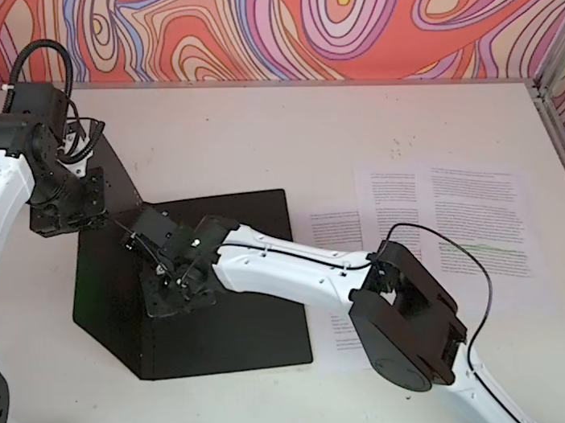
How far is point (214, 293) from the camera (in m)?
0.847
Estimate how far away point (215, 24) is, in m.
1.178
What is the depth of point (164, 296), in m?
0.821
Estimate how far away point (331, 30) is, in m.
1.197
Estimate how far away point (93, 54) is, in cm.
122.3
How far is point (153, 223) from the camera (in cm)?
74.9
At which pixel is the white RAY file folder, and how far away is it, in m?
(273, 328), 0.901 m
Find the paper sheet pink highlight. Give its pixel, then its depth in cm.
(336, 227), 102.0 cm
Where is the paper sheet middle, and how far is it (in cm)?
(396, 204), 105.6 cm
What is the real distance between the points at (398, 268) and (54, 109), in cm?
41.5
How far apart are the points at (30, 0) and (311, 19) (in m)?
0.544
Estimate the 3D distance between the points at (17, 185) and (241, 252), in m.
0.249
